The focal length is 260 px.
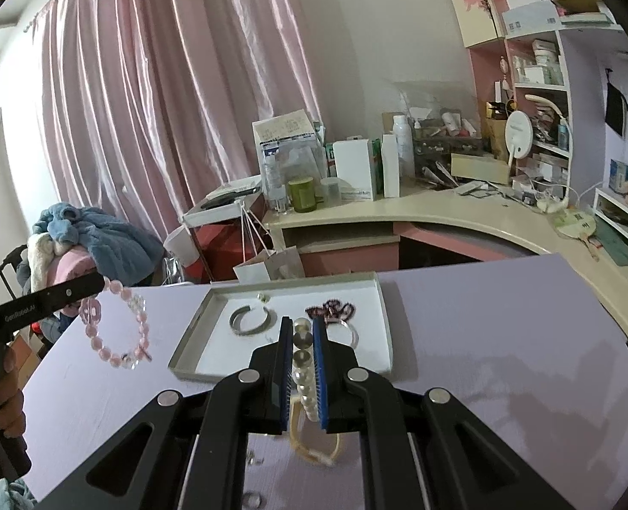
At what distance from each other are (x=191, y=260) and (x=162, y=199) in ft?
1.751

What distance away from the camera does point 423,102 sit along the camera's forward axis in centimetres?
86.0

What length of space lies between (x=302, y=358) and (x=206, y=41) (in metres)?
1.160

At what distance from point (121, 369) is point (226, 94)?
99.9 centimetres

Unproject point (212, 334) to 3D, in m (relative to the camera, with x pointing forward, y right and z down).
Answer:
(0.388, -0.162, 0.127)

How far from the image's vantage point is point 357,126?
3.223ft

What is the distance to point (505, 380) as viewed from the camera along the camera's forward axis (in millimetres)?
223

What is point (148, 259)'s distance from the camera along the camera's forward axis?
110.2 centimetres

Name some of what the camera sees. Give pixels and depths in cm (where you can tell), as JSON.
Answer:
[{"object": "white tray", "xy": [188, 344], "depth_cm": 35.6}, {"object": "small stud", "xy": [263, 298], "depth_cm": 44.0}, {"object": "pearl bracelet", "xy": [304, 365]}, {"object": "ring", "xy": [253, 500]}, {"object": "silver cuff", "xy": [250, 318], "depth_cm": 40.8}, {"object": "pink bracelet", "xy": [120, 331]}]

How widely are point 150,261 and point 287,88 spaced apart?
101.2cm

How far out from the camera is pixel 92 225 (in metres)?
0.870

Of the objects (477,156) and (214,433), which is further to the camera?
(477,156)

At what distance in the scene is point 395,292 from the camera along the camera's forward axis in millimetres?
403

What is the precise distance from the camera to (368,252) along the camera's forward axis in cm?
80.4

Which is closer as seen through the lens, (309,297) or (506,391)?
(506,391)

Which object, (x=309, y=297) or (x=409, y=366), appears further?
(x=309, y=297)

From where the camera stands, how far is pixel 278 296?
447mm

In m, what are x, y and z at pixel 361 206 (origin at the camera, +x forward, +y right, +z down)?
(0.767, 0.143, -0.144)
